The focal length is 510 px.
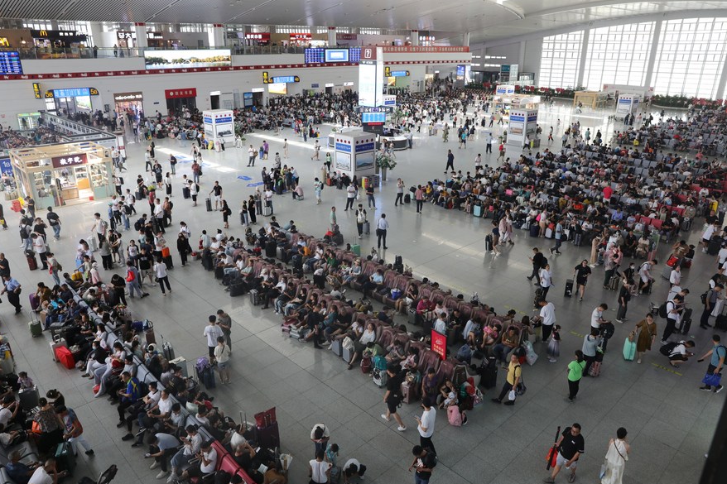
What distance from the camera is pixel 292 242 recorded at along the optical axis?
16820 millimetres

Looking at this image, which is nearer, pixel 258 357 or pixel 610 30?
pixel 258 357

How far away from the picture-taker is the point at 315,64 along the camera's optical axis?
56375mm

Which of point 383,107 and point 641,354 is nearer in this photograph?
point 641,354

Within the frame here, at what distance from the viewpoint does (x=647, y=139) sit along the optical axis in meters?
34.8

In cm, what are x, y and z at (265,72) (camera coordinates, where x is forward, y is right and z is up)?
(5136, -989, 1711)

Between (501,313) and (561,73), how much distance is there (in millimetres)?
67087

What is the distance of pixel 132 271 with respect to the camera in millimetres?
14326

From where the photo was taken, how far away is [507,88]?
5216cm

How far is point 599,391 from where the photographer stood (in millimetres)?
10394

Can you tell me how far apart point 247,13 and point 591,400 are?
47415mm

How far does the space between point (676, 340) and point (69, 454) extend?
13029 millimetres

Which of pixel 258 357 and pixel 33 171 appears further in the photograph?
pixel 33 171

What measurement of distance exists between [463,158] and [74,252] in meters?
22.7

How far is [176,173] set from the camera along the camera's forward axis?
93.0ft

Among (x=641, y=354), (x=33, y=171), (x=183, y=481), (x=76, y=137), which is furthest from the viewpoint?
(x=76, y=137)

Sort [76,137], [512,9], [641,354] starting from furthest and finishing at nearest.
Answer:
[512,9] > [76,137] > [641,354]

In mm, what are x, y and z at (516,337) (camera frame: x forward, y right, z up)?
(11311, 3394, -2133)

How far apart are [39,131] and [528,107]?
32154mm

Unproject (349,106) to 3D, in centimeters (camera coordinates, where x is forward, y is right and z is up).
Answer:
(5305, -142, 1415)

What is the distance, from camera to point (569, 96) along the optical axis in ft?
218

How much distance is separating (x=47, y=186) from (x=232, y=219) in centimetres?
916

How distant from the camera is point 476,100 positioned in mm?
63346
